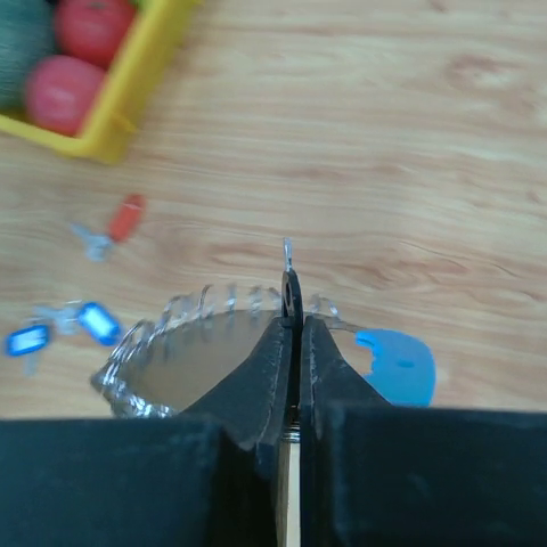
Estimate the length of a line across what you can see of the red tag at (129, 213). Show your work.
Physical size ~ 4.8 cm
Opposite edges: (113, 241), (140, 196)
Size in the image = sqrt((140 - 113)**2 + (241 - 196)**2) = 52 px
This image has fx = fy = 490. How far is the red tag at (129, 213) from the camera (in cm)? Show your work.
Distance = focal length * physical size / size in the image = 490 * 4.8 / 52 = 45.2 cm
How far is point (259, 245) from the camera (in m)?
0.415
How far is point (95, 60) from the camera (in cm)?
44.1
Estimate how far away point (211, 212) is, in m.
0.434
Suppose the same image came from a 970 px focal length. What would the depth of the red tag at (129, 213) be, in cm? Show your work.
Distance = focal length * physical size / size in the image = 970 * 4.8 / 52 = 89.5 cm
